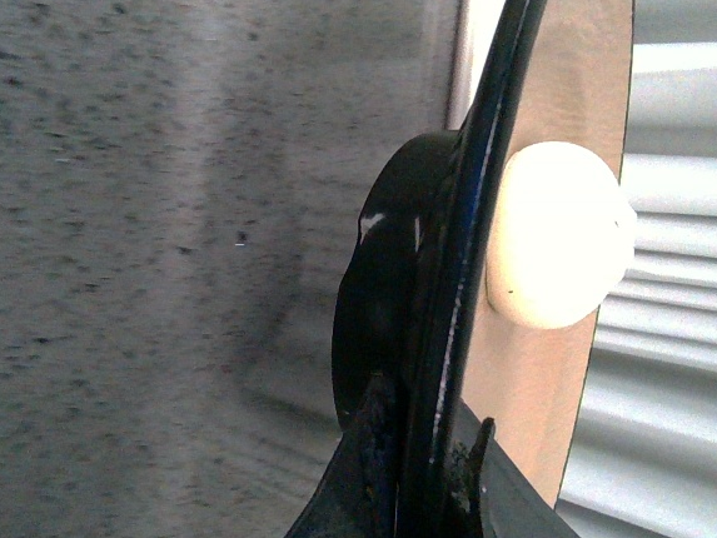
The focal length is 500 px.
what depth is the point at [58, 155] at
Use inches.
4.0
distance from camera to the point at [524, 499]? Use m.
0.065
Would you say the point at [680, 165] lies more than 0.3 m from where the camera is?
yes
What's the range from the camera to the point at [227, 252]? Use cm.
14.9
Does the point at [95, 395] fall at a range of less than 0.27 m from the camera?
yes
